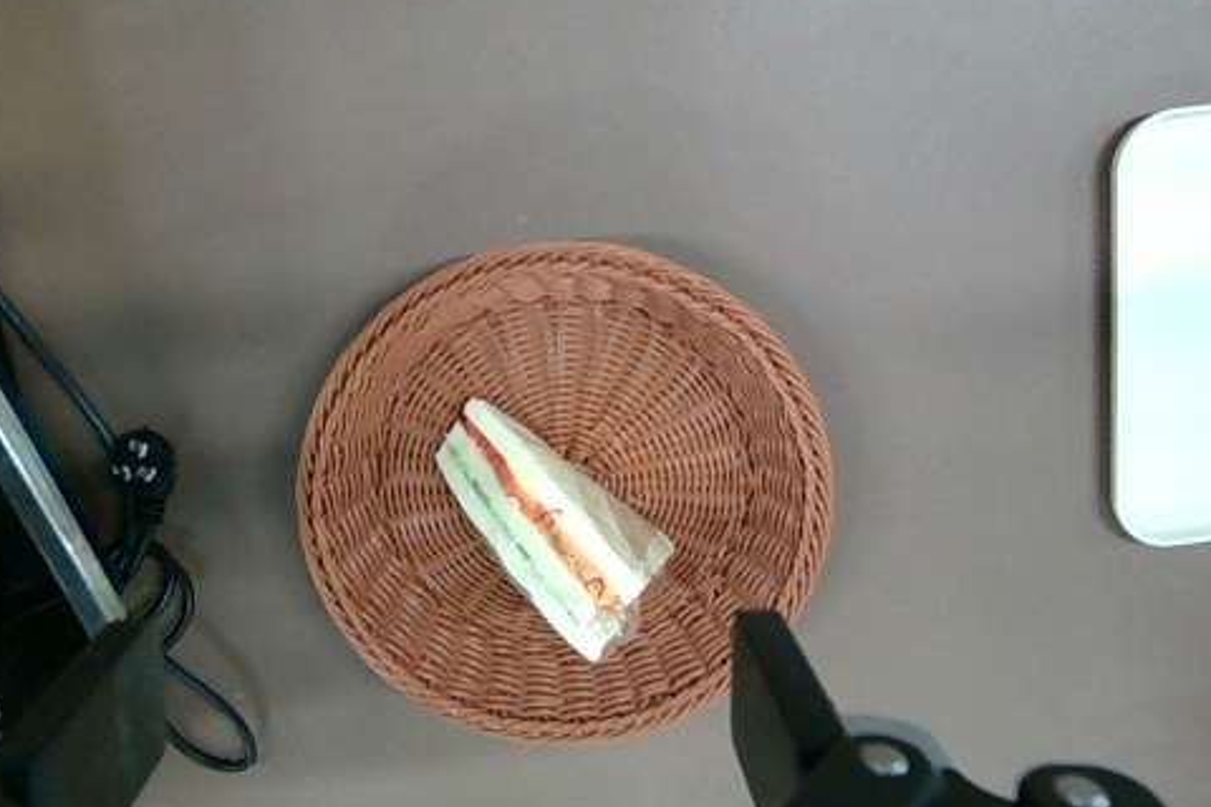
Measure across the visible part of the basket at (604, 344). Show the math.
True size ≈ 28.9 cm
Edge pixels: (383, 674), (743, 303)
Size in pixels = √((743 - 383)² + (674 - 303)²) = 517 px
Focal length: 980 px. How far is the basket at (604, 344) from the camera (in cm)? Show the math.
Depth = focal length · true size / size in pixels = 980 · 28.9 / 517 = 54.8 cm
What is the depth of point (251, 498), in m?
0.59
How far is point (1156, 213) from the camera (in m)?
0.56
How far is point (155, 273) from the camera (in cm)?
55.6
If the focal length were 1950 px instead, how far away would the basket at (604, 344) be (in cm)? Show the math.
Depth = focal length · true size / size in pixels = 1950 · 28.9 / 517 = 109.0 cm
